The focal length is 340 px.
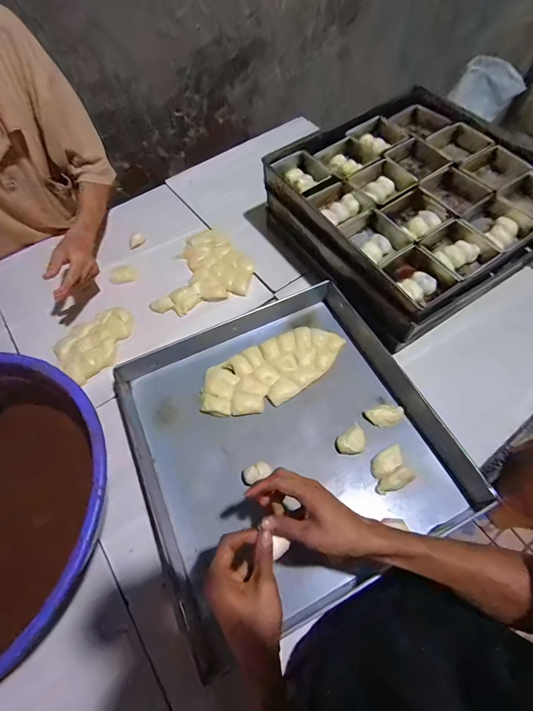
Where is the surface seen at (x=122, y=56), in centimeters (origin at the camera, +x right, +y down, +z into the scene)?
(-43.6, -90.7, 102.1)

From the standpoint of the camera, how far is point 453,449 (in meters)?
0.521

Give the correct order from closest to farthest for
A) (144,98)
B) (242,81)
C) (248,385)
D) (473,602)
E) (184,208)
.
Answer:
(473,602), (248,385), (184,208), (144,98), (242,81)

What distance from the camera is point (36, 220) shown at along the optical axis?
2.523ft

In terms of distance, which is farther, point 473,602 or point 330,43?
point 330,43

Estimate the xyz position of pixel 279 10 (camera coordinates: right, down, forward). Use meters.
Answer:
(0.043, -1.176, 1.147)

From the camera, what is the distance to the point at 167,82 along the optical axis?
1.118m

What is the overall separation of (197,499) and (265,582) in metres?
0.235

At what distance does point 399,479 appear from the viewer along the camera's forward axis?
20.45 inches

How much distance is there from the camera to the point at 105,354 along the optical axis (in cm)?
67.1

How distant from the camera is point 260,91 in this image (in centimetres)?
128.1

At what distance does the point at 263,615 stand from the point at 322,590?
193mm

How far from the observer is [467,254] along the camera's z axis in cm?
62.2

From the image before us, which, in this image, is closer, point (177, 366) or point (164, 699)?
point (164, 699)

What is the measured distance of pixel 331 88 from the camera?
1.463 meters

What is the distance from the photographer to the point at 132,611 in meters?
0.467

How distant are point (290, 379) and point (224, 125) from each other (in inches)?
44.61

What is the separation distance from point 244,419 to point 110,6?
1213mm

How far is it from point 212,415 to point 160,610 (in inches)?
11.26

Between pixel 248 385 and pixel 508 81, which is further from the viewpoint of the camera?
pixel 508 81

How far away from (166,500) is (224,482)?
0.311 feet

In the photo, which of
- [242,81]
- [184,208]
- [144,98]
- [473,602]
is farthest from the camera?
[242,81]

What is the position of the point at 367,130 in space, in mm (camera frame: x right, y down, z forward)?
(236, -522, 782)
